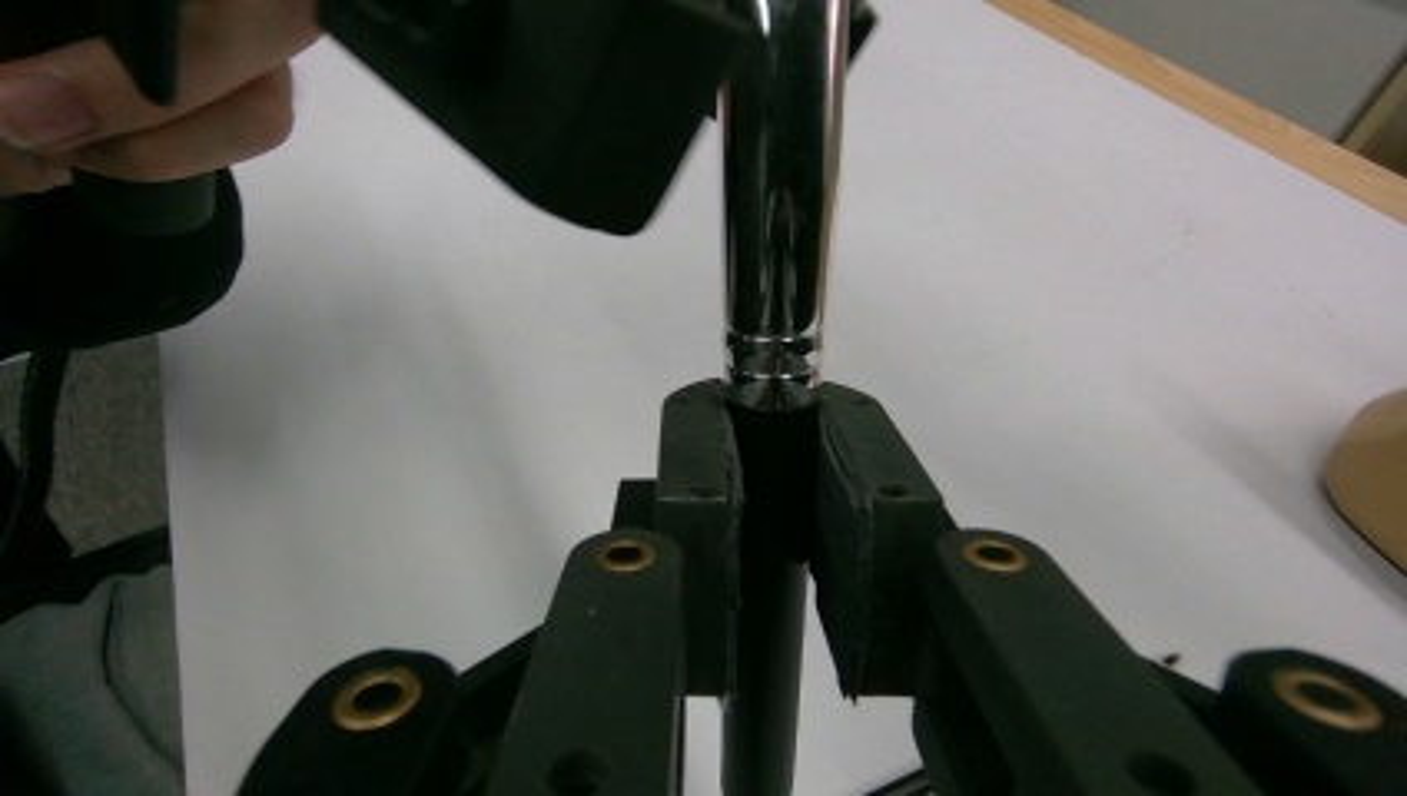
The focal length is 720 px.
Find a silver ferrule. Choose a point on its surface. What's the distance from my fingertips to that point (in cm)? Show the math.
Where the fingertips would meet: pixel (759, 439), depth ~ 11.2 cm
Silver ferrule: pixel (784, 97), depth ~ 7.8 cm
Ahead = object depth - fingertip depth = 7.8 - 11.2 = -3.4 cm
Right of the fingertips ~ 0.0 cm
Down from the fingertips ~ -3.9 cm
Distance = sqrt(ahead**2 + right**2 + down**2) = sqrt((-3.4)**2 + 0.0**2 + (-3.9)**2) = 5.2 cm
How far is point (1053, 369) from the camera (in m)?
0.260
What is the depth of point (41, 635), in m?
0.296
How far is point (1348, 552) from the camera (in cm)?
21.4
